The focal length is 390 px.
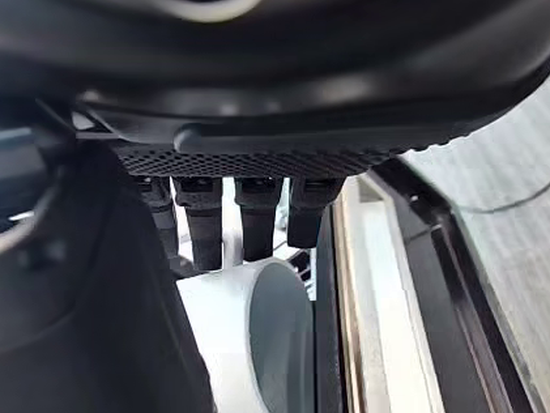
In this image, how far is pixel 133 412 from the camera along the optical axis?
59 mm

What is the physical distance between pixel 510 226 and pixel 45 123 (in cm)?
97.8

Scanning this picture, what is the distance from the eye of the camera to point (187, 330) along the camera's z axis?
0.07 metres

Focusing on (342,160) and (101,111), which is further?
(342,160)

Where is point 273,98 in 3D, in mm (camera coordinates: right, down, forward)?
(0, -16, 58)

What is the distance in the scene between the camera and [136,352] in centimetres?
5.9

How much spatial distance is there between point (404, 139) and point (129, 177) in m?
0.05

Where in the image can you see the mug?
[261,349]

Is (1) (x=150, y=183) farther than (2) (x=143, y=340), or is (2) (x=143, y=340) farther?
(1) (x=150, y=183)

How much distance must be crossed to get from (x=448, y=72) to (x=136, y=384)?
0.07 metres

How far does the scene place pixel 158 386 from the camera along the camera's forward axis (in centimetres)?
6.3

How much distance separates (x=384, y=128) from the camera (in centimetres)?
6.6

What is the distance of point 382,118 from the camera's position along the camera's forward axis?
0.210 ft

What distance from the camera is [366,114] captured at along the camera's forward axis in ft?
0.21

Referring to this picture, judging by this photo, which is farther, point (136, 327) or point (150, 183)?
point (150, 183)

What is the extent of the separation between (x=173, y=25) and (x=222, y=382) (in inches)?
4.03

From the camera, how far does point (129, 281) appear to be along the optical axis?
59 millimetres

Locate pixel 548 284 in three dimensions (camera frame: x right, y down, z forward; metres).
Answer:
(0.485, 0.139, 0.761)
